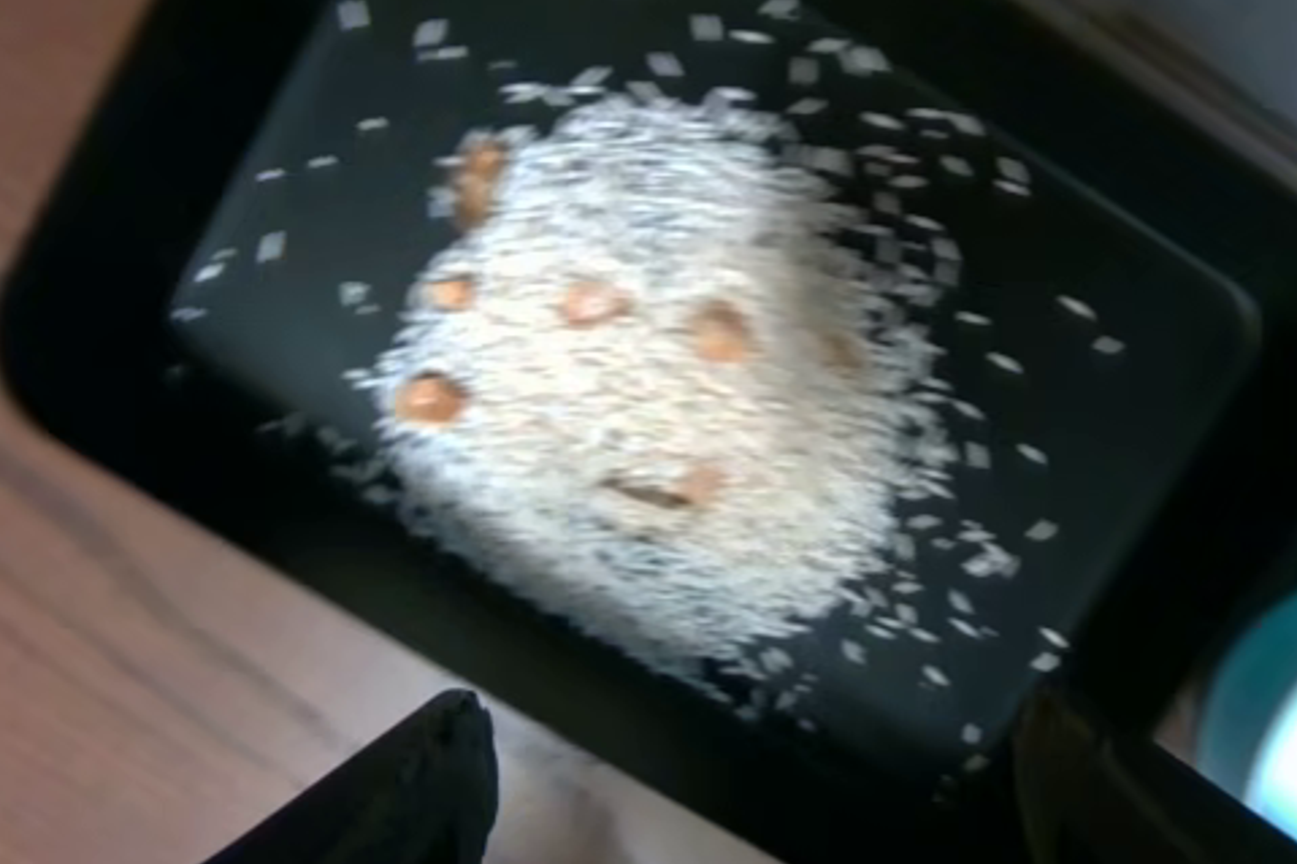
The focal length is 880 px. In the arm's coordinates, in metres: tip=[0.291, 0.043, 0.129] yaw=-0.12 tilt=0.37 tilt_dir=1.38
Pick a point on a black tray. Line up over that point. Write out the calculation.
Black tray: at (846, 816)
Spot straight below the gripper: (731, 509)
Offset right in the image ≈ 0.031 m
Offset up in the image ≈ -0.082 m
Image right, in the arm's axes = (cos(yaw), sin(yaw)) = (cos(-0.12), sin(-0.12)) = (0.993, -0.120)
Image up, in the arm's axes = (-sin(yaw), cos(yaw)) = (0.120, 0.993)
Move = offset right × image right + offset up × image up = 0.031 × (0.993, -0.120) + (-0.082) × (0.120, 0.993) = (0.021, -0.085) m
New position = tip + move = (0.291, 0.043) + (0.021, -0.085) = (0.312, -0.042) m
Distance to move = √(0.021² + (-0.085)²) = 0.088 m
Lined up already (within 0.02 m)? 0.088 ≥ 0.02, so no
